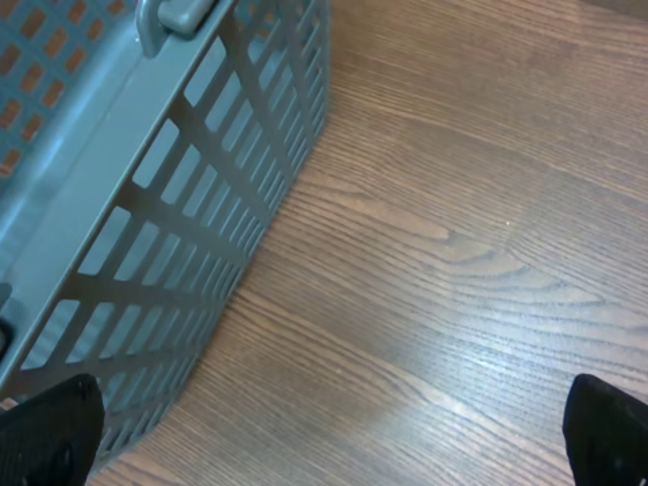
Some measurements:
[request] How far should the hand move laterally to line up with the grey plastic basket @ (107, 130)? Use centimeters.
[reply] 6.5cm left
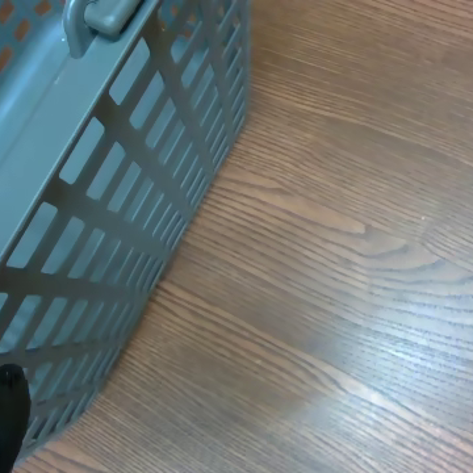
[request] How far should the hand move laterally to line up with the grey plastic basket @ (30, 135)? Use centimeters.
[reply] 6.6cm left
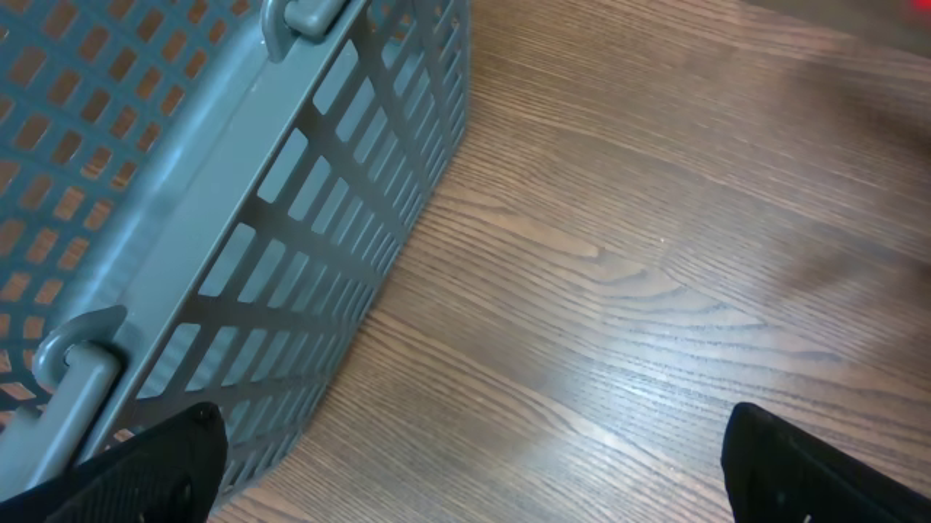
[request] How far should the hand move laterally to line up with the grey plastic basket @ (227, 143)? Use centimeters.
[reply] 6.5cm left
